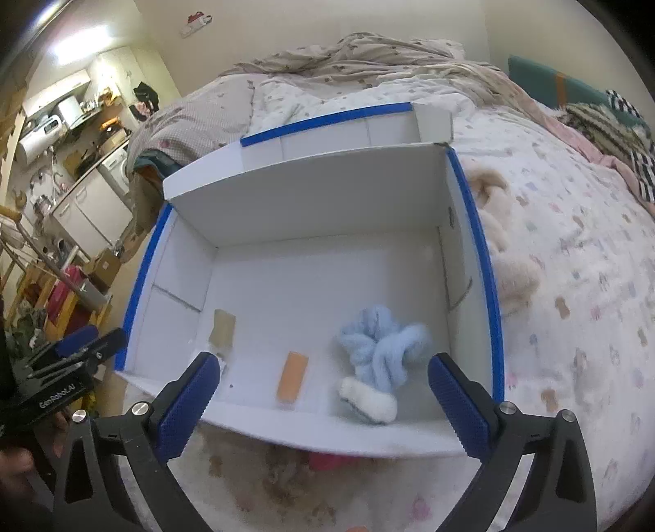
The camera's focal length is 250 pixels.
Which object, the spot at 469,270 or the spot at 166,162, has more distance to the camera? The farther one is the spot at 166,162.
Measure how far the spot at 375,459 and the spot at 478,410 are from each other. Close to 7.1 inches.
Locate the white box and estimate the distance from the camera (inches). 311,282, 11.8 inches
